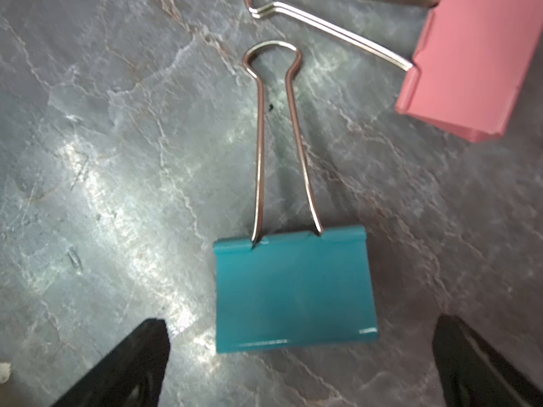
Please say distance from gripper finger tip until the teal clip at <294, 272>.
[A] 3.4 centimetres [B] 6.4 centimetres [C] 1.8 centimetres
C

